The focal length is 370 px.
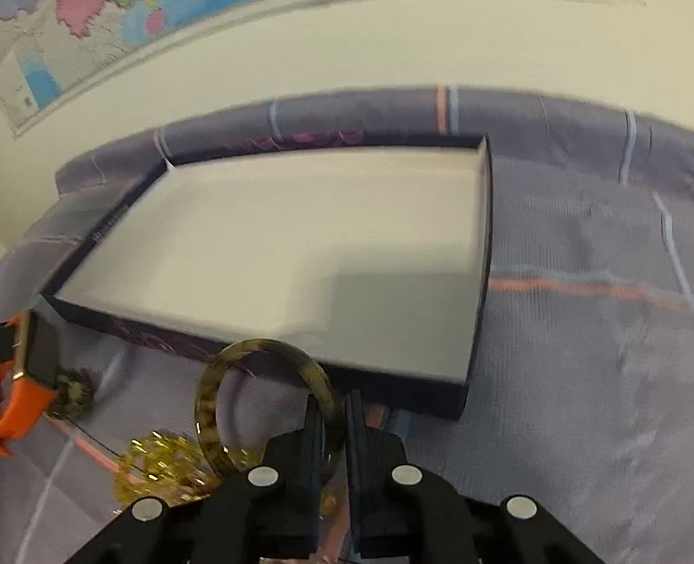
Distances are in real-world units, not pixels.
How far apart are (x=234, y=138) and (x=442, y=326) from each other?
1.029 ft

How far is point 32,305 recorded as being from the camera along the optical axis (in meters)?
0.26

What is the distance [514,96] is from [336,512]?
1.049ft

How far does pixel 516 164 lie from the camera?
0.25 m

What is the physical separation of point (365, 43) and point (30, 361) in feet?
1.11

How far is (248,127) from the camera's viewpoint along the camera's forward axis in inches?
14.05

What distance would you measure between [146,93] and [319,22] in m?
0.25

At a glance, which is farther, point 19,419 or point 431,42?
point 431,42

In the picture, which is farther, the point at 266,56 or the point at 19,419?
the point at 266,56

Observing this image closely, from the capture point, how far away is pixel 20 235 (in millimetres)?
820

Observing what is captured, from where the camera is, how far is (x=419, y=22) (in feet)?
0.84

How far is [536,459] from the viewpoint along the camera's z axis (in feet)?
0.38

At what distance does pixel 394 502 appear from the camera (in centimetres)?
6.9

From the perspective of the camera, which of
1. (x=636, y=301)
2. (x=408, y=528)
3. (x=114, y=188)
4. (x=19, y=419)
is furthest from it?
(x=114, y=188)

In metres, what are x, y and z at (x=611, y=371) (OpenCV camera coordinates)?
(0.119, 0.037, 0.132)

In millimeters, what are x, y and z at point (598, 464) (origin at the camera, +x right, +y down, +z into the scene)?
(99, 67, 107)

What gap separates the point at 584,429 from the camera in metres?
0.12

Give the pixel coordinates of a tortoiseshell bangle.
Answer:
(208, 404)
